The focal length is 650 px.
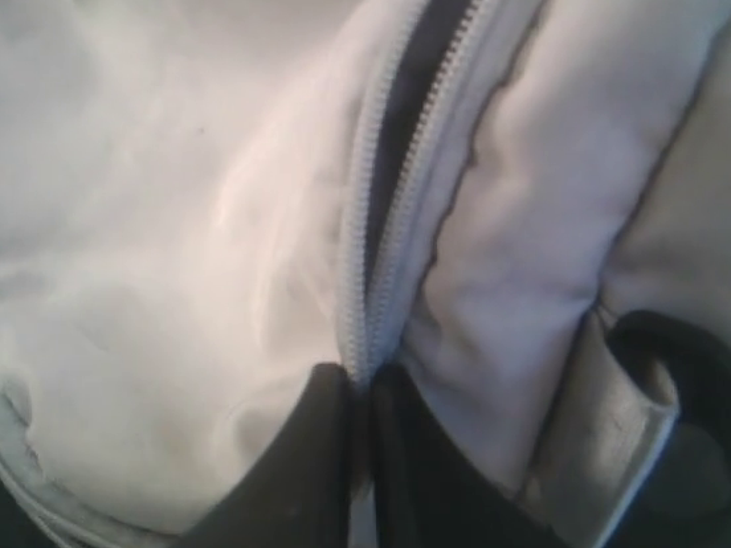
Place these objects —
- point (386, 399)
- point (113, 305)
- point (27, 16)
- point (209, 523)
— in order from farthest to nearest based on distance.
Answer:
point (27, 16), point (113, 305), point (386, 399), point (209, 523)

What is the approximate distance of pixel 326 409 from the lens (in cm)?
9.8

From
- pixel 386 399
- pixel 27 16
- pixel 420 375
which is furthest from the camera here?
pixel 27 16

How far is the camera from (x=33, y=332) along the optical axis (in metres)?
0.236

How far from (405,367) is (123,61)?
20.4 centimetres

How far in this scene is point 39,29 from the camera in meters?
0.283

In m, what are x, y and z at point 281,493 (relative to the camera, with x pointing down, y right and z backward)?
(0.026, -0.010, -0.078)

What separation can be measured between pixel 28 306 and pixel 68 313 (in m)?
0.020

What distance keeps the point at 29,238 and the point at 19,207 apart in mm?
15

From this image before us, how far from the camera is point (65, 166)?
26.6cm

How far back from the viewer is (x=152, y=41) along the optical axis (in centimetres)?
25.6

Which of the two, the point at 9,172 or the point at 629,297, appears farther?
the point at 9,172

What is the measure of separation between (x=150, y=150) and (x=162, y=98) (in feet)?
0.070

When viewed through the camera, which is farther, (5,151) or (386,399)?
(5,151)

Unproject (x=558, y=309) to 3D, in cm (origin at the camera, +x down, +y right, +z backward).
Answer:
(0.7, 3.7, -12.8)

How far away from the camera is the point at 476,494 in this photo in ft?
0.255

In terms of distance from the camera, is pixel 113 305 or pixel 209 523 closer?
pixel 209 523

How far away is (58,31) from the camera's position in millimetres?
279

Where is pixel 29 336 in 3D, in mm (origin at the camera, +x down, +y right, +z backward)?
(22, -121, -235)

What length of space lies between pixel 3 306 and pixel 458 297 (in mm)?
199

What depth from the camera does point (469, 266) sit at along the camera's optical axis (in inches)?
4.77

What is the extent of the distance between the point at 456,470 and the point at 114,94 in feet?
0.775

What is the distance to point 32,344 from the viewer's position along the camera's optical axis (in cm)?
23.3
